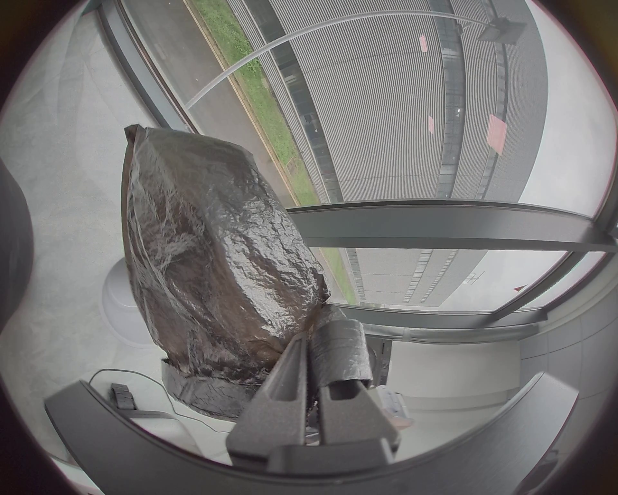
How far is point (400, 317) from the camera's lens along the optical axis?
1536 millimetres

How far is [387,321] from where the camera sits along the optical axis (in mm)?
1593

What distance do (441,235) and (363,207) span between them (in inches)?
11.43

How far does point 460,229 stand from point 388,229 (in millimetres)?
246

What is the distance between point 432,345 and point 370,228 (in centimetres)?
195.7

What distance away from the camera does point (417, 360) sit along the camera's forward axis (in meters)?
1.443

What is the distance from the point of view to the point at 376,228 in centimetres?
53.7

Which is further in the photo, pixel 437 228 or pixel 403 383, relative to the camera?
pixel 403 383

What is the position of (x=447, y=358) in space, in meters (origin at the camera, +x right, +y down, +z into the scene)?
(1.557, 1.251, 1.327)

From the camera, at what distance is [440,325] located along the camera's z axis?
1338mm

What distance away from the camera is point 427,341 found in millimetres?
1519

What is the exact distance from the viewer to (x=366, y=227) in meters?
0.554

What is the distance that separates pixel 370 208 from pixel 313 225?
22.8 centimetres

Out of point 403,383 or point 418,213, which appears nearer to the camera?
point 418,213

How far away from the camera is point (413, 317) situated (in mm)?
1475

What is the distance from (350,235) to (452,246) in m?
0.350

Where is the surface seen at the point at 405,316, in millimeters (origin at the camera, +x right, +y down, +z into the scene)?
(989, 708, 1512)

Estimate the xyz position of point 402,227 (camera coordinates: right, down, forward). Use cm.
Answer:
(30.1, -6.7, 50.3)

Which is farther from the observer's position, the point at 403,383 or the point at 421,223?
the point at 403,383

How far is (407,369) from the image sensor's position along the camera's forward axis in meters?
1.409

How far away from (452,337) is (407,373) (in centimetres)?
65.4
